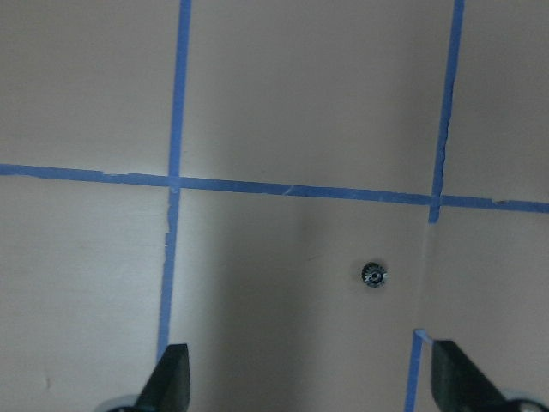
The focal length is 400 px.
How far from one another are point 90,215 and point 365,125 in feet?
0.864

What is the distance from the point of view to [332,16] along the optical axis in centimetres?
35.5

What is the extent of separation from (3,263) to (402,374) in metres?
0.388

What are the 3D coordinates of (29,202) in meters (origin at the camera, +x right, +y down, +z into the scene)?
(-0.222, -0.005, 0.357)

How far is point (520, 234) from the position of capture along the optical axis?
0.380 meters

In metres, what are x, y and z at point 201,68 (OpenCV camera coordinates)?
(-0.067, -0.124, 0.354)

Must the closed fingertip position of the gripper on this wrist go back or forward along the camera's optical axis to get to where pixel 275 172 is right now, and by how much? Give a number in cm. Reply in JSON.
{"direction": "forward", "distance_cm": 20.4}

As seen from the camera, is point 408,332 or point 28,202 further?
point 408,332

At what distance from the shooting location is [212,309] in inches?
14.66

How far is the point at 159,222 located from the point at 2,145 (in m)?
0.153

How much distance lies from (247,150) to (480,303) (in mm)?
267

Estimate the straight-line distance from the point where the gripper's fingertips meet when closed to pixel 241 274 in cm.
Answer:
21.6

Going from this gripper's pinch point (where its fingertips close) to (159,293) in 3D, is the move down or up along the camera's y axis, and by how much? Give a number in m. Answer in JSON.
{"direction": "down", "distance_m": 0.023}

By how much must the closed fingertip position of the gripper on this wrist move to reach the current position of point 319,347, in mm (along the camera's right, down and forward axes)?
(28, 76, 220)

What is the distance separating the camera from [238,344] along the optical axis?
376mm

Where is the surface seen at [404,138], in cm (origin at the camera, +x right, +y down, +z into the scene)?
(11.8, -6.4, 36.7)

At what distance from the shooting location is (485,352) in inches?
15.28

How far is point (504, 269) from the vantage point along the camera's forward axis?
382 mm

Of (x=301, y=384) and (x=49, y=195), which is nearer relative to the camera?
(x=49, y=195)

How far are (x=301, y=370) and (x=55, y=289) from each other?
24.1 cm

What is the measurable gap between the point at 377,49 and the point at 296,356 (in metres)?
0.295

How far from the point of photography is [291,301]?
1.231 ft

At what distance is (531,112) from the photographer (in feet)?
1.213

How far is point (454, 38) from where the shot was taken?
1.184 feet

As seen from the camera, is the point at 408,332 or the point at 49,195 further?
the point at 408,332
